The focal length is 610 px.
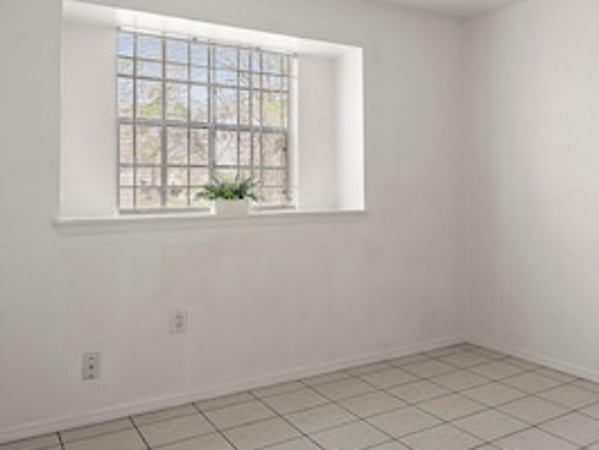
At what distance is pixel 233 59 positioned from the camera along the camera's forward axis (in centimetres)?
434

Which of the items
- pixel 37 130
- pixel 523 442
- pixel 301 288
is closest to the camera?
pixel 523 442

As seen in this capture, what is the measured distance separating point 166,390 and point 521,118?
2.80m

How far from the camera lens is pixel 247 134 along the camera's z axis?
4.41 m

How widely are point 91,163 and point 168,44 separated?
2.95 ft

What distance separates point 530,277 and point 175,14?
2.78 metres

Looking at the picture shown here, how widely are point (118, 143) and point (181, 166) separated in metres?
0.39

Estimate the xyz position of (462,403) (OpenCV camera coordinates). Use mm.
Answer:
(928, 1003, 3382)

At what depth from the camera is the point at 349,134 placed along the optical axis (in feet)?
14.6

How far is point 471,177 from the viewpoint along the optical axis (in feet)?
14.9

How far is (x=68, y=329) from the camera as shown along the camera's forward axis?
3.51m

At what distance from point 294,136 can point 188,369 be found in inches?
68.4

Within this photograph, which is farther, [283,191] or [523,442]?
[283,191]

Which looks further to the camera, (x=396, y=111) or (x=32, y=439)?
(x=396, y=111)

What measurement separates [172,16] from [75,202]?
120 cm

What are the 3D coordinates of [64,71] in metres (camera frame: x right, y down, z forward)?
(-1.29, -0.90, 3.88)

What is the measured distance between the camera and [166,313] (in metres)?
3.71

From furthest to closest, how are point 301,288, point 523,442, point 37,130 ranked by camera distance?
point 301,288 → point 37,130 → point 523,442

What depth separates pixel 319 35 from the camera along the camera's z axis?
13.3 feet

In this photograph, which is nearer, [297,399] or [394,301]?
[297,399]

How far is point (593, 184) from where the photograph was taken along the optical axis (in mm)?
3496

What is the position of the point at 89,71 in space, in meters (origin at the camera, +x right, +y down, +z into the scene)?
(-1.18, -0.92, 3.94)

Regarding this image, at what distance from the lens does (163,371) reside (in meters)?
3.71
